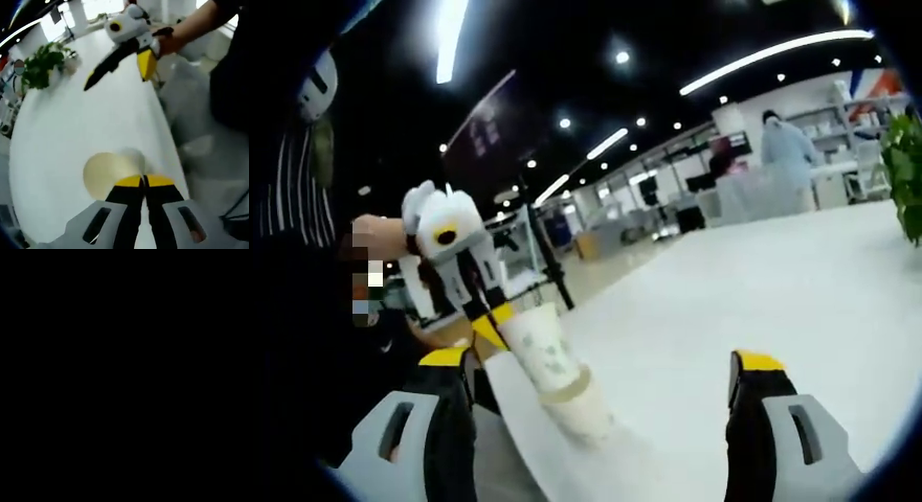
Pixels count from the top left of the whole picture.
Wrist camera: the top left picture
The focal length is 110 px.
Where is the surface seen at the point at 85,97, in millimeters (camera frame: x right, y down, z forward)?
(-170, -115, 451)

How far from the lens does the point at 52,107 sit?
1.640 ft

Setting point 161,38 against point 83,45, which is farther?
point 83,45

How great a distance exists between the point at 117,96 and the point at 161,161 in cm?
27.6

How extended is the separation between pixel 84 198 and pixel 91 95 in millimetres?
389

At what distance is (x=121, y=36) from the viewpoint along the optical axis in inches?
6.79

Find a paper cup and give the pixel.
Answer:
[108, 173]

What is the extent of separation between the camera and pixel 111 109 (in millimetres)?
386

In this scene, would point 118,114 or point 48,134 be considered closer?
point 118,114

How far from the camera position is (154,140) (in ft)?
0.986

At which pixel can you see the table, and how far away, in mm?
(67,130), 398 mm

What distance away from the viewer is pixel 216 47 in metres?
0.952

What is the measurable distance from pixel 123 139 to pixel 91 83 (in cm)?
18.2

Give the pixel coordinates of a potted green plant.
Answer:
[41,64]

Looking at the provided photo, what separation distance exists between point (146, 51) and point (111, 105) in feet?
0.894

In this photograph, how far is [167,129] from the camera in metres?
0.306

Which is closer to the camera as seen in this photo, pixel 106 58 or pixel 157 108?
pixel 106 58

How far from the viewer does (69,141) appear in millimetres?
373

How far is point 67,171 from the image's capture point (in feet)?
1.059

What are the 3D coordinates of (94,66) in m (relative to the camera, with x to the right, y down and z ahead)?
(-0.185, -0.334, 0.568)
